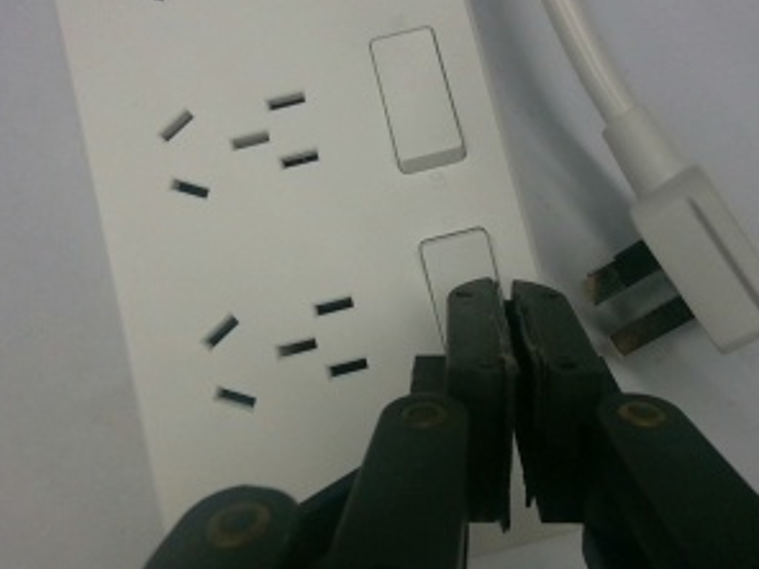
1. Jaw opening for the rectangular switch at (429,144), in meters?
Looks like 0.014 m.
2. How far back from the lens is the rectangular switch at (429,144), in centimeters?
The camera is 11.3 cm from the rectangular switch at (429,144).
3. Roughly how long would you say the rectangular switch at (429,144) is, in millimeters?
Probably 29 mm.
